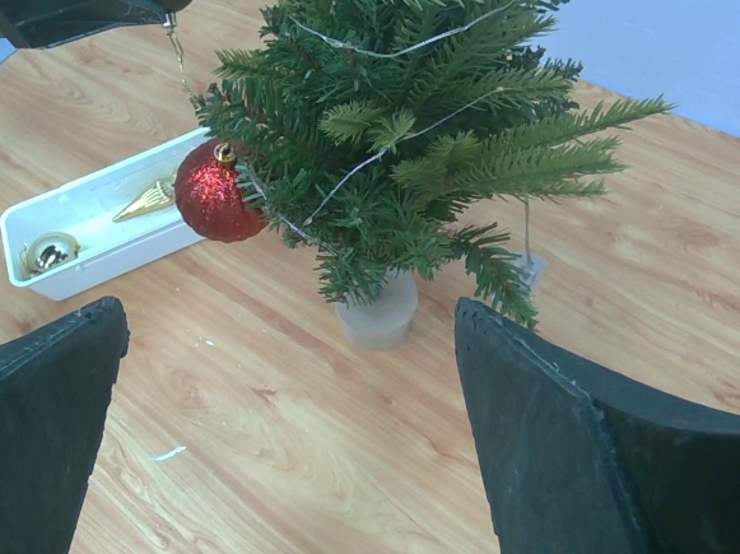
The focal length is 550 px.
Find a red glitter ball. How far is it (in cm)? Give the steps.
Position in the image: (210, 203)
Opposite edges: (193, 150), (233, 241)
Apparent size = sqrt((233 - 193)^2 + (241 - 150)^2) = 99 px
True size: about 5.3 cm
Depth = focal length * true size / apparent size = 550 * 5.3 / 99 = 29.4 cm
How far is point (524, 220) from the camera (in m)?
0.56
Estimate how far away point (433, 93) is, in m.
0.23
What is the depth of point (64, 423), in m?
0.11
